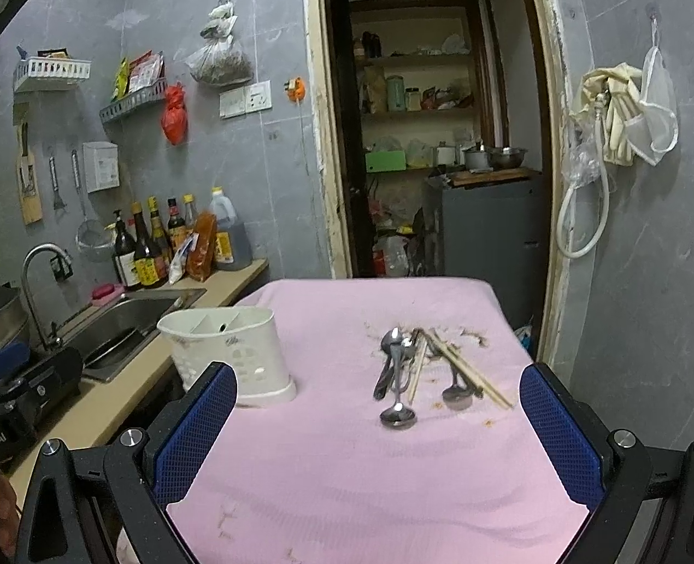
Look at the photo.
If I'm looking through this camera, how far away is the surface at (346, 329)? Roughly 60.6 cm.
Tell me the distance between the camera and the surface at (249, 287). 104.5 cm from the camera.
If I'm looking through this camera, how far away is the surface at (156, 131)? 92.9 cm from the camera.
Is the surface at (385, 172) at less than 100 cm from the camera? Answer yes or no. No
